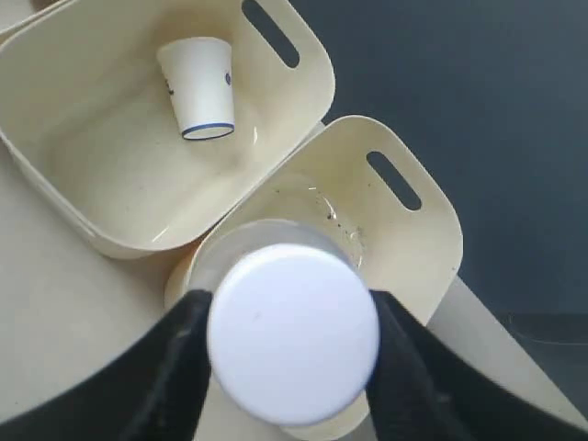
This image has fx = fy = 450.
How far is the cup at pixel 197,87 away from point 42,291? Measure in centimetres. 22.7
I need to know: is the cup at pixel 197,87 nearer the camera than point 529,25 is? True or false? true
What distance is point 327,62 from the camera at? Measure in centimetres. 40.4
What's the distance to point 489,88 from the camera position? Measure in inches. 27.7
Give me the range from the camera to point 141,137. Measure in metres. 0.452
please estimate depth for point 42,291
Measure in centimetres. 39.1
